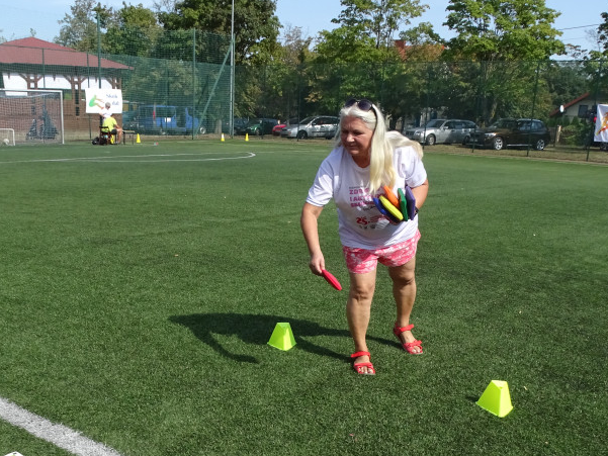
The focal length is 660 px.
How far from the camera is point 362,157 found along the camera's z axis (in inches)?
167

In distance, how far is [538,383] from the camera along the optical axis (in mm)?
4508

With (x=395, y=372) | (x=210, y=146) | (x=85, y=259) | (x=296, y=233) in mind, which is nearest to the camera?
(x=395, y=372)

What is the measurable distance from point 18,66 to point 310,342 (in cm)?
2863

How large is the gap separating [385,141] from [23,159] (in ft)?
58.5

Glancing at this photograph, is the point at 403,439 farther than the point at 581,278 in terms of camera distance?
No

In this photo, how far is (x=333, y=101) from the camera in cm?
3974

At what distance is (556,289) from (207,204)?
20.5 feet

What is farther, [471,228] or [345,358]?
[471,228]

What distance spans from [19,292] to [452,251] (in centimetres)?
533

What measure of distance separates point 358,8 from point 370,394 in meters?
46.1

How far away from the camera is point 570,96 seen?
31122mm

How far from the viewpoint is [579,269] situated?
797 cm

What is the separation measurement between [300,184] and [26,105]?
18.2 metres

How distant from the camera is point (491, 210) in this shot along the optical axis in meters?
12.5

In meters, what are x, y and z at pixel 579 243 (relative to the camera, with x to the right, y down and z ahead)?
(3.85, 0.23, 9.69)

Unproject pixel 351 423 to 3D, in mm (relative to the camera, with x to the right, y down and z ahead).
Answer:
(270, 1112, 3724)

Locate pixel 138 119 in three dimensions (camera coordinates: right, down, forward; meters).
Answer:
(-8.27, -5.36, 32.93)

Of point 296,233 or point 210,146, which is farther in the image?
point 210,146

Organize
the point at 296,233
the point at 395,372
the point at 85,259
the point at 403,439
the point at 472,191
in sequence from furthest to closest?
the point at 472,191, the point at 296,233, the point at 85,259, the point at 395,372, the point at 403,439

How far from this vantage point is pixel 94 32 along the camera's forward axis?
3966 centimetres

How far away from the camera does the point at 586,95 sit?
3036cm

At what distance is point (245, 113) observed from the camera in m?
40.3
